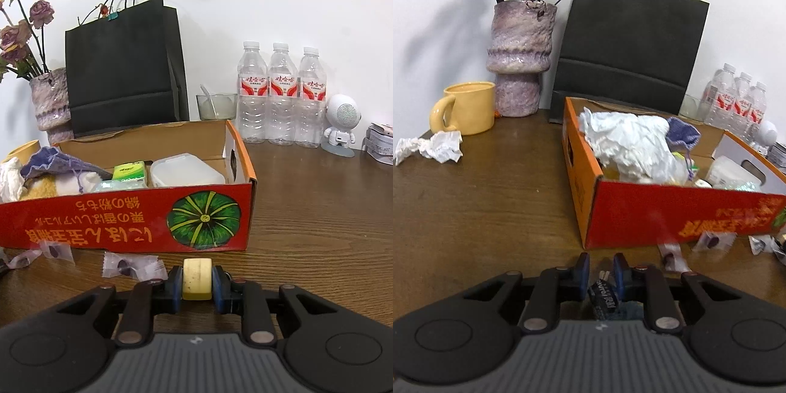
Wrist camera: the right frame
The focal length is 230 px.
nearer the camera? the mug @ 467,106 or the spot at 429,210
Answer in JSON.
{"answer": "spot at 429,210"}

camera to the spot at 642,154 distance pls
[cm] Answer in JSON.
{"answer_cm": 16.0}

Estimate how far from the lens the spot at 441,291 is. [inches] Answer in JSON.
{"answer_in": 5.1}

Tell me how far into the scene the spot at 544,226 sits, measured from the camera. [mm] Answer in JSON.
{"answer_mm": 203}

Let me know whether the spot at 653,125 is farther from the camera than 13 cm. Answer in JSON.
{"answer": true}

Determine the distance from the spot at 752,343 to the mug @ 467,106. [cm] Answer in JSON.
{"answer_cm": 39.9}

